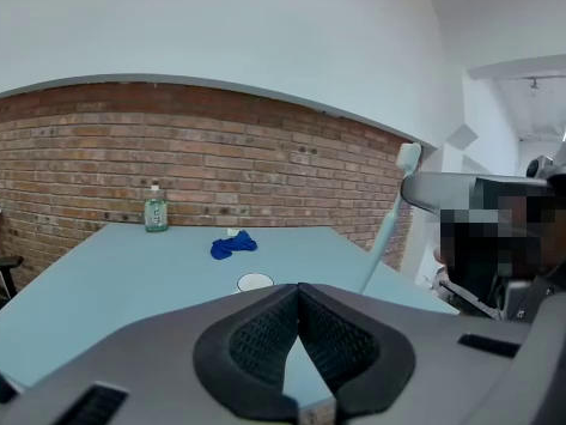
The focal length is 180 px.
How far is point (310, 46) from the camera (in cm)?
74.4
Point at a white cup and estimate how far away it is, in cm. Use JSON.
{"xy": [255, 281], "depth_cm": 38.3}
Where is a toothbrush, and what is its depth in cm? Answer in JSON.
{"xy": [385, 223], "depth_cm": 14.5}
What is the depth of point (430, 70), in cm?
107.4
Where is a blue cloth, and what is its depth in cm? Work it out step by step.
Location: (232, 246)
Endpoints: (211, 250), (251, 239)
Apparent span = sqrt((251 - 211)**2 + (250 - 239)**2) = 41 px
True span ~ 16.2 cm
Depth = focal length * true span / apparent span = 180 * 16.2 / 41 = 71.1 cm
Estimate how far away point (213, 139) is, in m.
0.810
